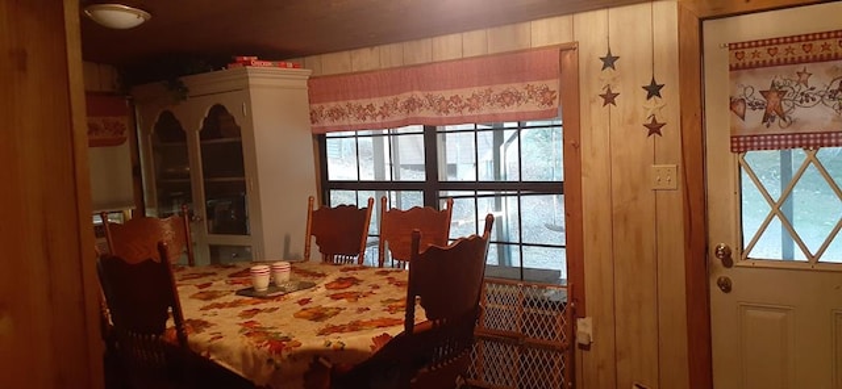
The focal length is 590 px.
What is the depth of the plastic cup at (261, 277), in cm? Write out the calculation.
Edge pixels: (260, 264), (260, 292)
Real size ≈ 10.1 cm
Size in the image = 292 - 264 = 28 px
Depth = focal length · real size / size in the image = 590 · 10.1 / 28 = 212.8 cm
